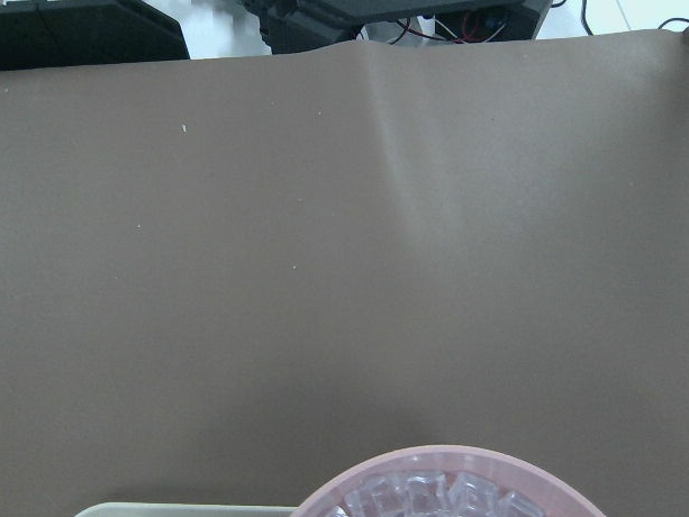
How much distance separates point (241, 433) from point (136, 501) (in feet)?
0.24

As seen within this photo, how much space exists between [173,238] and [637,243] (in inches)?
14.15

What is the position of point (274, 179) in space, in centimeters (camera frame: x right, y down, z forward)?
(-5.6, -6.4, 42.1)

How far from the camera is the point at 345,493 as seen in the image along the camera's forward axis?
0.831 ft

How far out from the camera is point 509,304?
1.268 feet

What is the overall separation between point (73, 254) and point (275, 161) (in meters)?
0.17

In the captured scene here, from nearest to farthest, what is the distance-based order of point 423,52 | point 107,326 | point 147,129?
point 107,326, point 147,129, point 423,52

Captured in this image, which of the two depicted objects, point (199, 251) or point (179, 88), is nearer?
point (199, 251)

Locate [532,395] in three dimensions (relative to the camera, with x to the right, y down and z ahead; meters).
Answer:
(0.129, 0.094, 0.361)

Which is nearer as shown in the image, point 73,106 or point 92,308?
point 92,308

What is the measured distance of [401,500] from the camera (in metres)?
0.27

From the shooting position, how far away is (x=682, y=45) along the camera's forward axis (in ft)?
1.62

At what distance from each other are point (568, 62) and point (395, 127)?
0.18 m

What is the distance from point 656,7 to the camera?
671 millimetres

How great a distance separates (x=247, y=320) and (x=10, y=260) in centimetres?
18.4

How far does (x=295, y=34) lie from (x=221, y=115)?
4.46 inches

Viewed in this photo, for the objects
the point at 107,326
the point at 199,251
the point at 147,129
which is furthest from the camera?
the point at 147,129

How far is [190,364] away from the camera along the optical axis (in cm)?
36.1

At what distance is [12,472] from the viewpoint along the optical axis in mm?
329

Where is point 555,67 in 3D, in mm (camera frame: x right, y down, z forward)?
(192, -173, 477)

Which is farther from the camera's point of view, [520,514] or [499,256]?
[499,256]

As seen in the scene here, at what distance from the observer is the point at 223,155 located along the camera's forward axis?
42.8 cm

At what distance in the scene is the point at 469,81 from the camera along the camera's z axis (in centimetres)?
46.8
